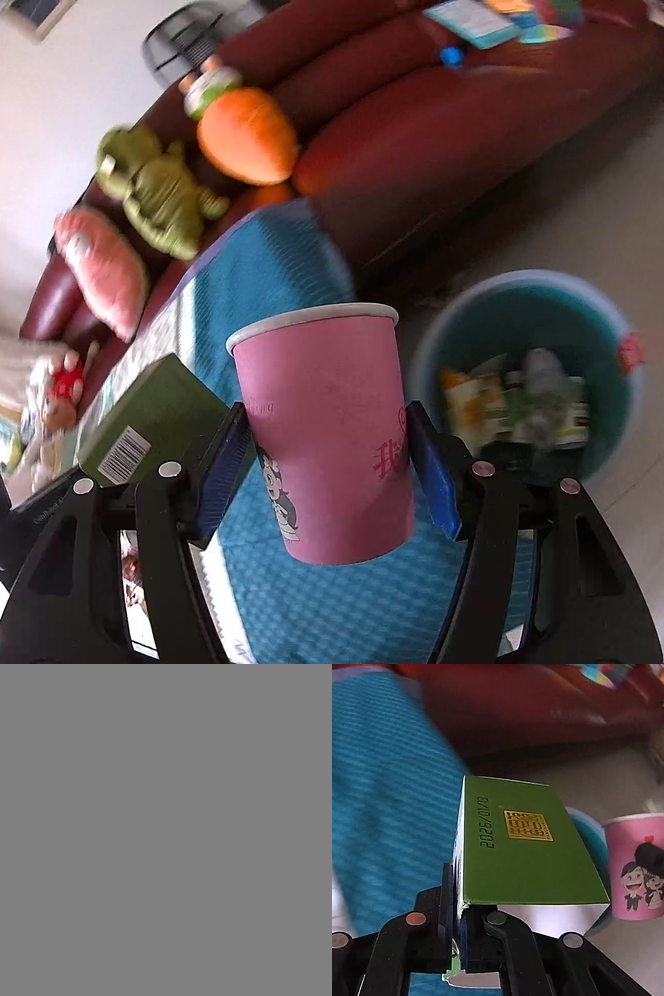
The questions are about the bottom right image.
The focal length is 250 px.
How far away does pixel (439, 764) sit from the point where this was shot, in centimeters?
Pixel (439, 764) appears at a camera distance of 31.1 cm.
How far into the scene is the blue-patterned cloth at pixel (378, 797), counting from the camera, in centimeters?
The blue-patterned cloth at pixel (378, 797) is at a depth of 25.6 cm.
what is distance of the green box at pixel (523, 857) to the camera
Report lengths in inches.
Relative to the camera, the green box at pixel (523, 857) sits at a depth of 4.2 in.
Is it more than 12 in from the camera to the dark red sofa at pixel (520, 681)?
yes
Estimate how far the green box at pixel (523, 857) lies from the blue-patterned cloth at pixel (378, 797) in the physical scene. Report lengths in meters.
Straight-line distance, the blue-patterned cloth at pixel (378, 797) to the green box at pixel (523, 857): 0.214 m.
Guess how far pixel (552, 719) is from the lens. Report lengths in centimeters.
The camera is separated from pixel (552, 719) by 68.0 cm.
